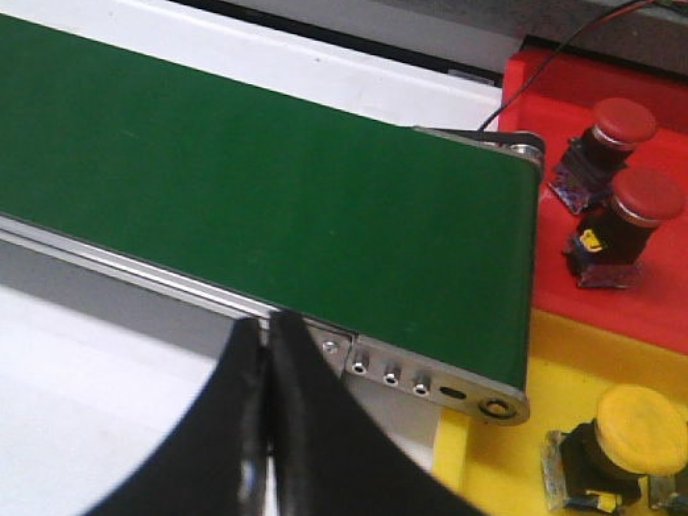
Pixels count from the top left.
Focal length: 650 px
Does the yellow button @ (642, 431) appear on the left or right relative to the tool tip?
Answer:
right
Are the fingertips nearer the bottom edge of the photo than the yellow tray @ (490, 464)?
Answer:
no
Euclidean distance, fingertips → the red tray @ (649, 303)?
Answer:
0.371m
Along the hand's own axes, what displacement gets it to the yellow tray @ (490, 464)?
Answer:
0.111m to the right, 0.174m down, 0.163m forward
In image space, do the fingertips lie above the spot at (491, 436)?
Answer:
yes
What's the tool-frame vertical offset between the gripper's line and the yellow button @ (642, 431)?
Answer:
0.115m down
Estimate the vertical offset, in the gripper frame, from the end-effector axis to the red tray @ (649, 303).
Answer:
0.136m down
